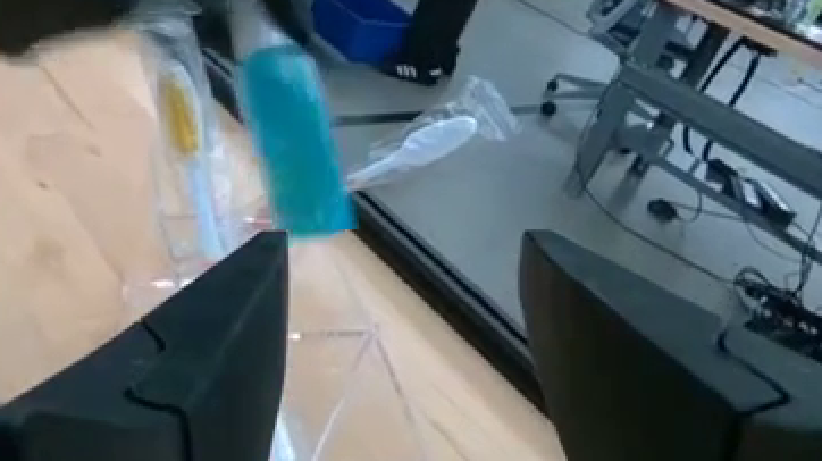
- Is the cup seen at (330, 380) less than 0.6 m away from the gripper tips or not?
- Yes.
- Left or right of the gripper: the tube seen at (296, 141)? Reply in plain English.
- Left, as far as I can tell.
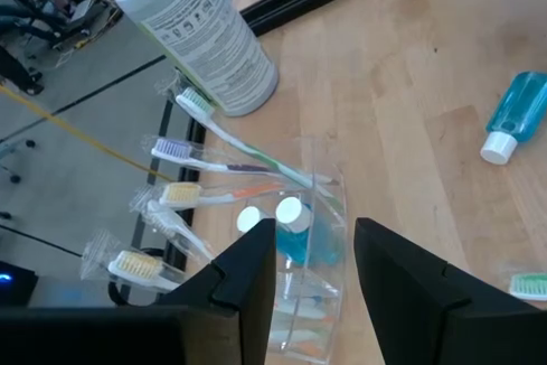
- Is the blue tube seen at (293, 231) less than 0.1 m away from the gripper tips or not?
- No.
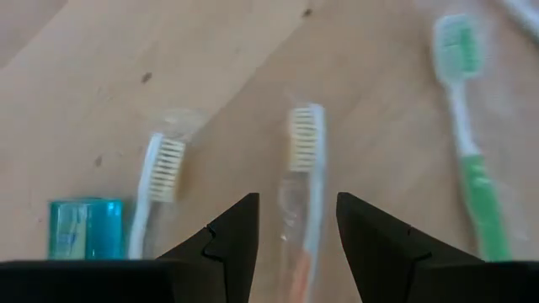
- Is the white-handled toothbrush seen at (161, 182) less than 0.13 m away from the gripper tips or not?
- Yes.
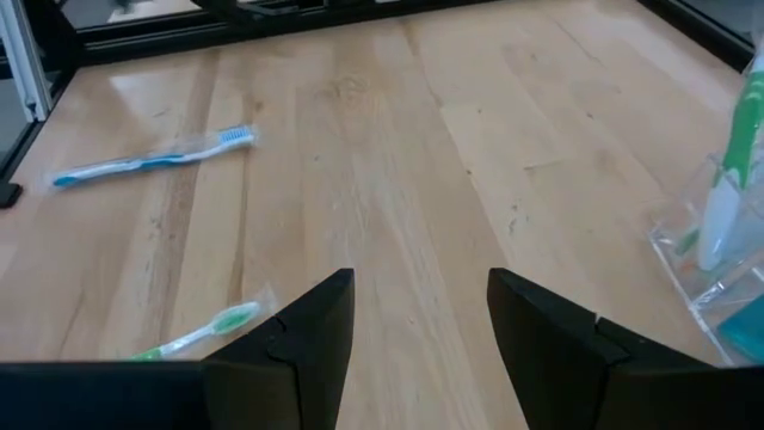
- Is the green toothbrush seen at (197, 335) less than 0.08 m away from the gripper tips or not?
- No.
